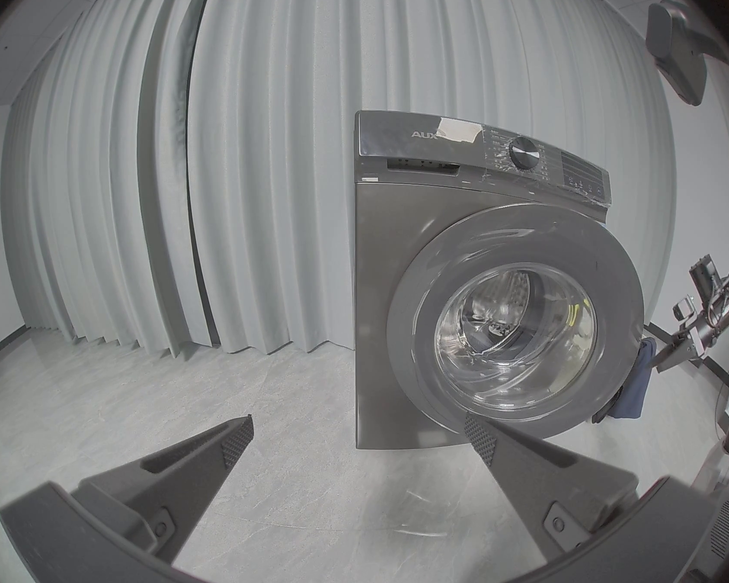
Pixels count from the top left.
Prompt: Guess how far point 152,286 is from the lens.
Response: Approximately 751 mm.

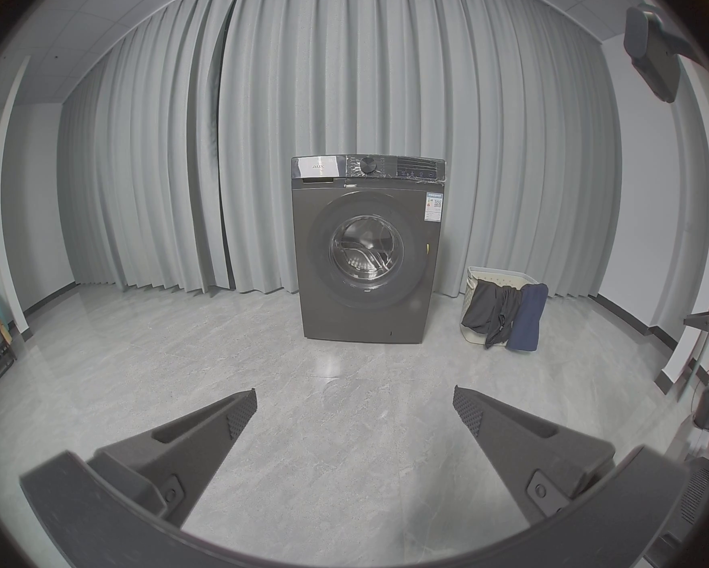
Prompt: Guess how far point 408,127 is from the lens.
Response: Approximately 1058 mm.

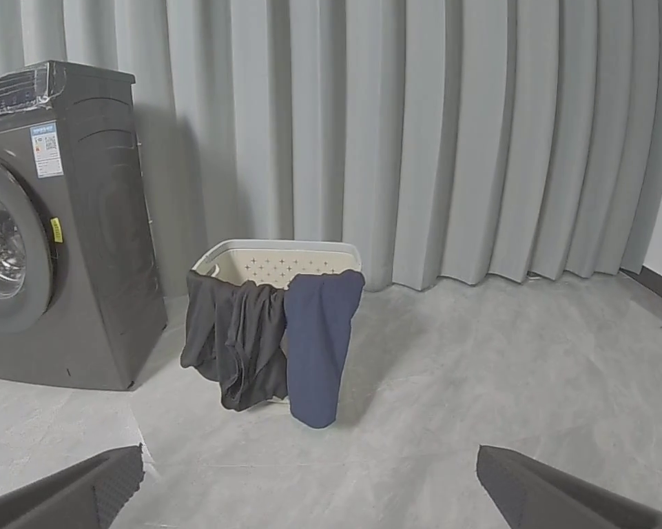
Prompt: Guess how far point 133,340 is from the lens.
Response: Approximately 910 mm.

